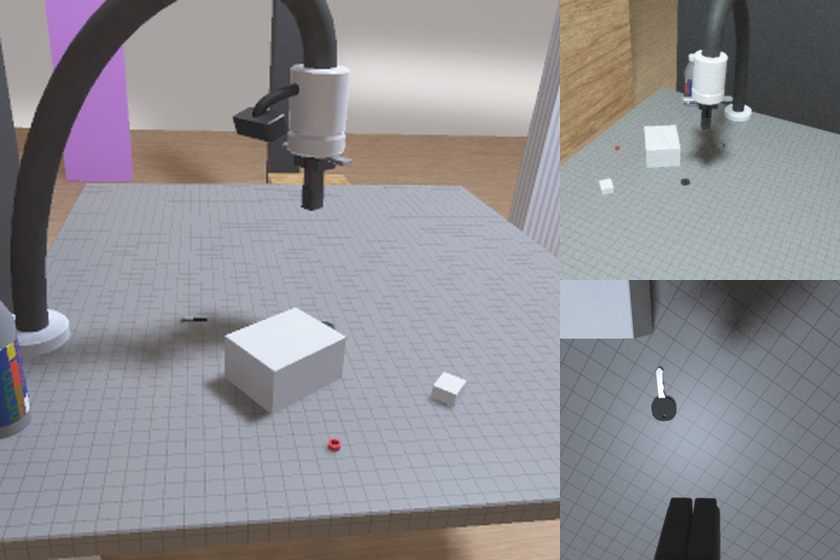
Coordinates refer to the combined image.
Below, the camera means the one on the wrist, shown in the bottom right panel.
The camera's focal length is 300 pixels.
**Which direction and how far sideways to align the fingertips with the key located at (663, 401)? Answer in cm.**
Around 4.3 centimeters left.

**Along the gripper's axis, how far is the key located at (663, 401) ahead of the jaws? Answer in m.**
Something like 0.166 meters.

